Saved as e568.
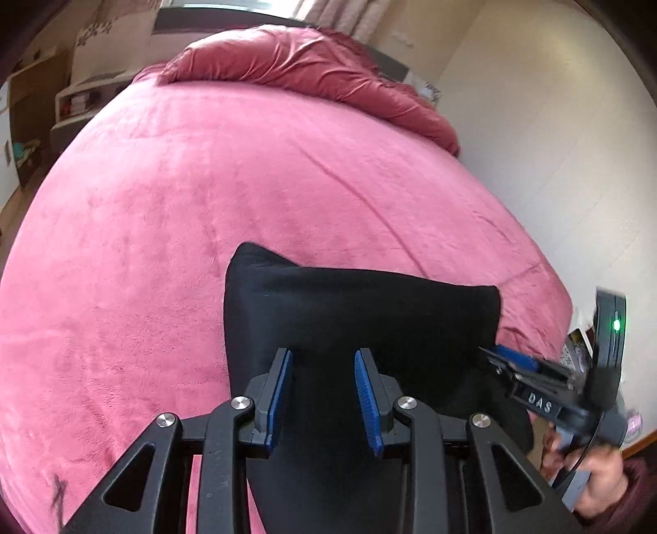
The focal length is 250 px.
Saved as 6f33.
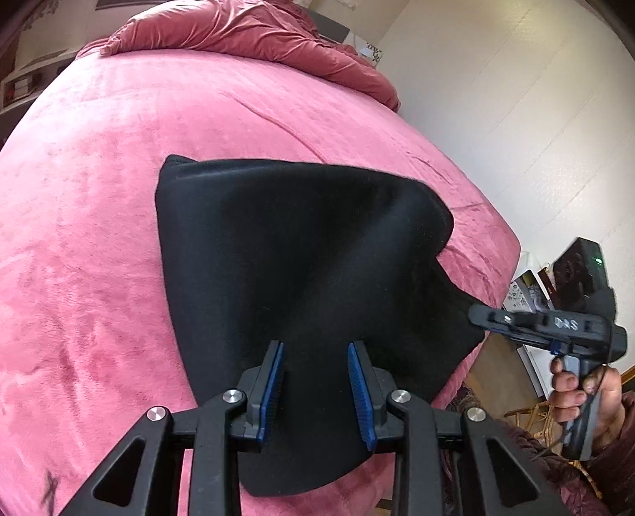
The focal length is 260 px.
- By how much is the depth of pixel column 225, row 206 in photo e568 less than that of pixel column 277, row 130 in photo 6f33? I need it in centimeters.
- 13.3 cm
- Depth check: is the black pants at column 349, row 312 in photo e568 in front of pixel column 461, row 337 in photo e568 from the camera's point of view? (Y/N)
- Y
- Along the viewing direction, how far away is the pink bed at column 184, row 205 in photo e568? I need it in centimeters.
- ~24.2 cm
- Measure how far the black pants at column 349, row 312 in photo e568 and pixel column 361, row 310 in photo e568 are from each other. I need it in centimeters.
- ~0.9 cm
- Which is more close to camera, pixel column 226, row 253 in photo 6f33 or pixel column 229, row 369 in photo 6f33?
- pixel column 229, row 369 in photo 6f33
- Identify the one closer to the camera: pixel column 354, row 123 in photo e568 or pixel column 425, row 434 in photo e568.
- pixel column 425, row 434 in photo e568
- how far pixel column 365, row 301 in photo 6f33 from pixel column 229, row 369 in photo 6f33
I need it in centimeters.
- ~8.6 cm
